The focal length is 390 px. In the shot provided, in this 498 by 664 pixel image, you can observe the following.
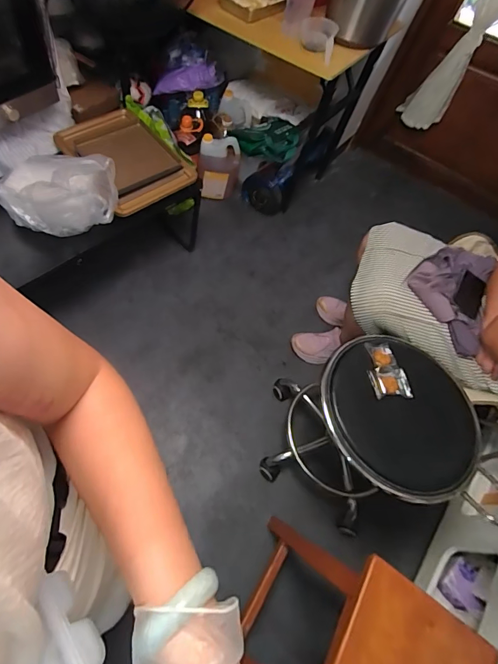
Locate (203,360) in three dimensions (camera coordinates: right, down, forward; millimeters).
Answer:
(-186, 87, 1483)

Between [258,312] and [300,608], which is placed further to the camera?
[258,312]

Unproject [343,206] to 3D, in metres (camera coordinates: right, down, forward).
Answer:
(0.455, -0.659, 1.962)

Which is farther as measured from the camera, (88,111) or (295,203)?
(295,203)

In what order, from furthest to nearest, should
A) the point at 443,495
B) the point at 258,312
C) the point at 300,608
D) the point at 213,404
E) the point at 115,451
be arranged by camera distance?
the point at 258,312, the point at 213,404, the point at 300,608, the point at 443,495, the point at 115,451

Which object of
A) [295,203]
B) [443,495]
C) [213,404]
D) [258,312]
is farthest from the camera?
[295,203]

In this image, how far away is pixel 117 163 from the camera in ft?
4.091

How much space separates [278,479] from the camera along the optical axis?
4.662 ft

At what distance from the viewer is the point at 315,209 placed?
1.964m

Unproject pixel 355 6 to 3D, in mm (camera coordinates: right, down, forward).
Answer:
(352, -1097, 1191)

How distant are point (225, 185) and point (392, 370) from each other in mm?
1195

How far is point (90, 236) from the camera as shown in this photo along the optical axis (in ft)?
3.634

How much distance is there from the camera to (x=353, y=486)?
1.350 metres

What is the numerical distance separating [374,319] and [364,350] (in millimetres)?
157

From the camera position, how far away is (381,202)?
1.953 m

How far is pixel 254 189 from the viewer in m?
1.826

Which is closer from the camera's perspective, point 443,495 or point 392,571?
point 392,571

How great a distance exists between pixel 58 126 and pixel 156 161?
0.442m

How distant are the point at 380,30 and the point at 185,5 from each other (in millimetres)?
733

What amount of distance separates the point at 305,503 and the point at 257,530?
6.88 inches

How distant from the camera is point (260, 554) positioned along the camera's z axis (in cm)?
132.0

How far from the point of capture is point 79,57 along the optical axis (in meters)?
1.540

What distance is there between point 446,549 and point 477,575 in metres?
0.114
